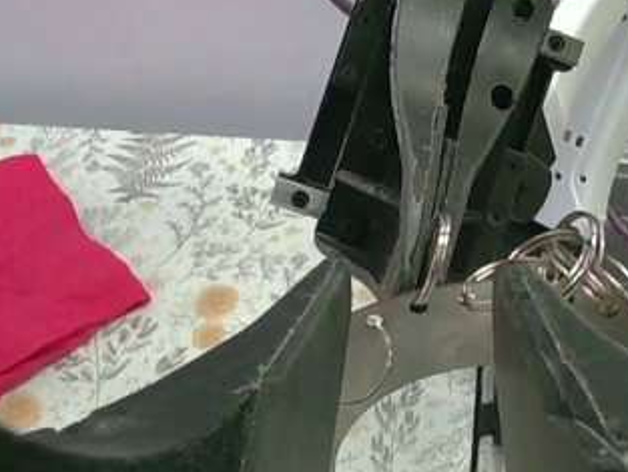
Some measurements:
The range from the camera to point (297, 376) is 99 mm.
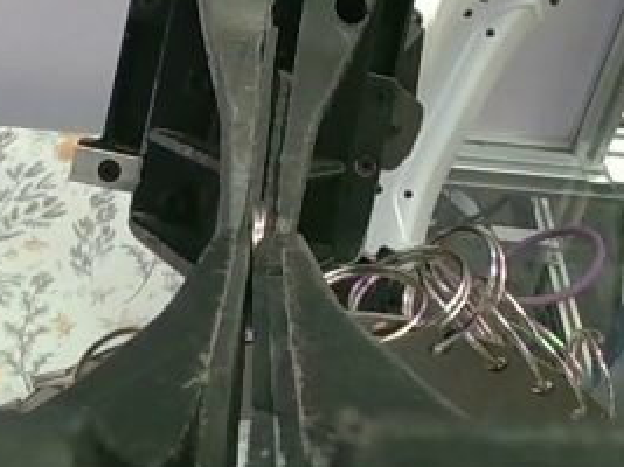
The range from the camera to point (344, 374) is 89 mm.
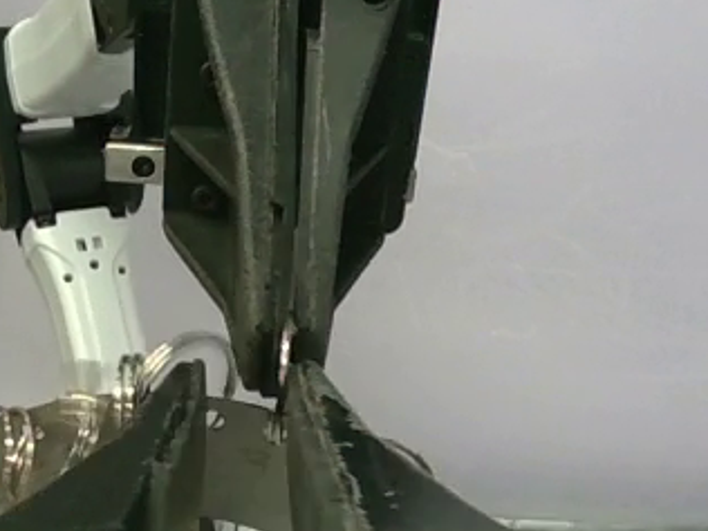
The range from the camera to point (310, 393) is 126 mm.
